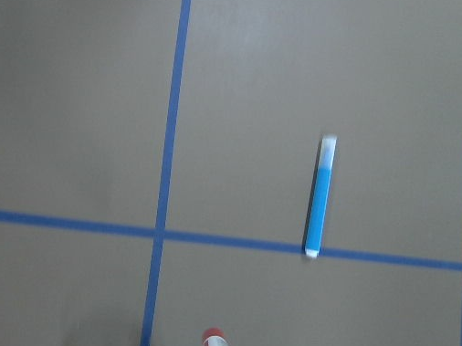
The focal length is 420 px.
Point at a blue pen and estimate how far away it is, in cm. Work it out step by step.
Location: (329, 141)
Edge pixels: (311, 256), (329, 135)
Size in the image = sqrt((329 - 311)^2 + (256 - 135)^2) = 122 px
Real size ≈ 15.0 cm
Depth = focal length * real size / size in the image = 420 * 15.0 / 122 = 51.6 cm
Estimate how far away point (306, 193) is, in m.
0.491
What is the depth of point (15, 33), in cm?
44.2
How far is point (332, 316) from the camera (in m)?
0.463
